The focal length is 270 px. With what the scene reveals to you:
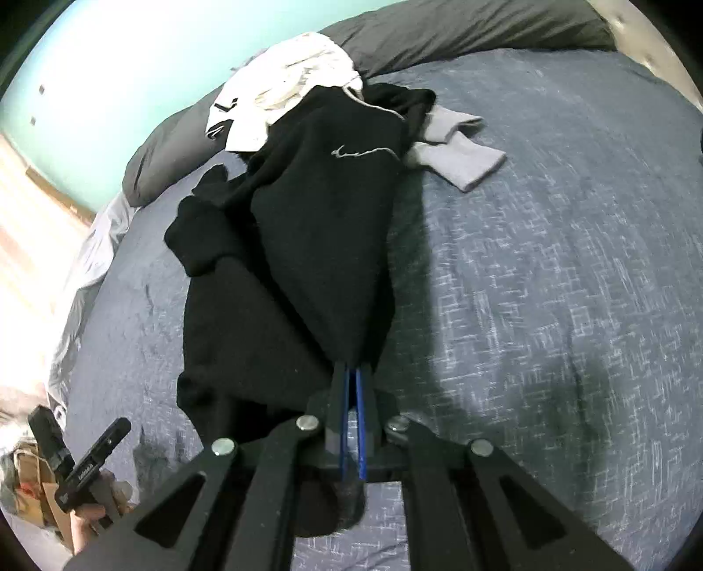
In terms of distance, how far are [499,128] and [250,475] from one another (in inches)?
15.67

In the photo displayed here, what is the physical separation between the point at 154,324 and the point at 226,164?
0.436 meters

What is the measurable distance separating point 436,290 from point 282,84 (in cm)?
52.1

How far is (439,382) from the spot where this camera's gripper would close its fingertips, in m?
0.077

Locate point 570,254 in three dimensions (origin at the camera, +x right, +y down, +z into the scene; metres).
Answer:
(0.178, -0.039, 0.163)

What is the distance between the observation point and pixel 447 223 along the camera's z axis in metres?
0.227

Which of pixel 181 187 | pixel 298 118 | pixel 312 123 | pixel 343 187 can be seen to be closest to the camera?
pixel 343 187

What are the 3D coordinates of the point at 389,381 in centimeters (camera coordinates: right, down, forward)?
(2.8, 5.7, 18.9)

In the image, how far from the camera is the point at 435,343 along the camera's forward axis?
187mm

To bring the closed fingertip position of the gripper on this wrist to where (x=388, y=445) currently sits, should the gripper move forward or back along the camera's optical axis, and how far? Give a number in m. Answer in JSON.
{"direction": "back", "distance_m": 0.056}

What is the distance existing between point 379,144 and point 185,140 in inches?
29.98

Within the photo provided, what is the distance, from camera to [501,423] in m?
0.144

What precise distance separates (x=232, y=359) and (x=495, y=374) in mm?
184

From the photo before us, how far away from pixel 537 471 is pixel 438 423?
8.1cm

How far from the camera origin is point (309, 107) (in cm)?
29.7

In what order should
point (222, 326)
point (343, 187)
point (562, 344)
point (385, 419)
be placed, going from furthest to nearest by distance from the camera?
point (343, 187)
point (222, 326)
point (562, 344)
point (385, 419)

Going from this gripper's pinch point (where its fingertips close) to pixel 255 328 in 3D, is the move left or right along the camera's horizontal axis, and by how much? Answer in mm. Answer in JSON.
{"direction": "left", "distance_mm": 69}

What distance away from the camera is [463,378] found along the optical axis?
0.551ft

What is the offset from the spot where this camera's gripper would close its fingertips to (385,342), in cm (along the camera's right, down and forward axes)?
(2.5, -0.6, 7.3)

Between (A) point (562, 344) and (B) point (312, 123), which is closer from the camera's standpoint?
(A) point (562, 344)

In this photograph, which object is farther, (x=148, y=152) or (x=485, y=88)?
(x=148, y=152)

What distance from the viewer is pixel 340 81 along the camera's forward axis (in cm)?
40.3

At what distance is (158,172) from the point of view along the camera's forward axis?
0.711 meters

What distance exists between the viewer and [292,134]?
26.1 centimetres

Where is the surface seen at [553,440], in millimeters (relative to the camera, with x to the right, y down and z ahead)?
(132, 90, 122)

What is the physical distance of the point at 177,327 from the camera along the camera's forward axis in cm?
34.0

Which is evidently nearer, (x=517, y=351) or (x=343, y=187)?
(x=517, y=351)
